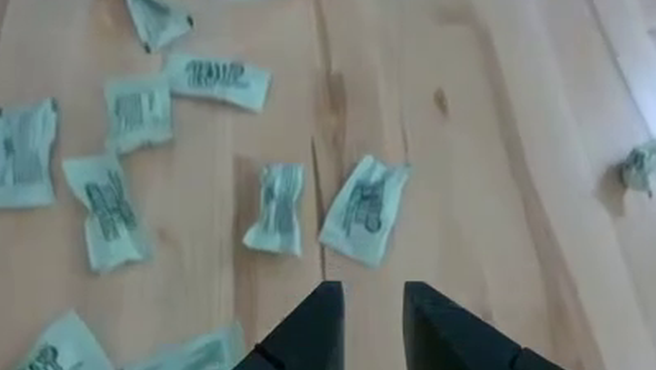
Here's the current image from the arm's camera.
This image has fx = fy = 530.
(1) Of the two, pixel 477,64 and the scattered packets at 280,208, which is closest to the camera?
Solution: the scattered packets at 280,208
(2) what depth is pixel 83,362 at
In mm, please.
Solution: 228 mm
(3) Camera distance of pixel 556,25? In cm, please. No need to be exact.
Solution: 39 cm
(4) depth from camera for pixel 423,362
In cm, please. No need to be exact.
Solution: 9 cm
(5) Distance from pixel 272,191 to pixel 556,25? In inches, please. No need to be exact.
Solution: 10 in
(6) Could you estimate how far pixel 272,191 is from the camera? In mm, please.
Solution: 277 mm
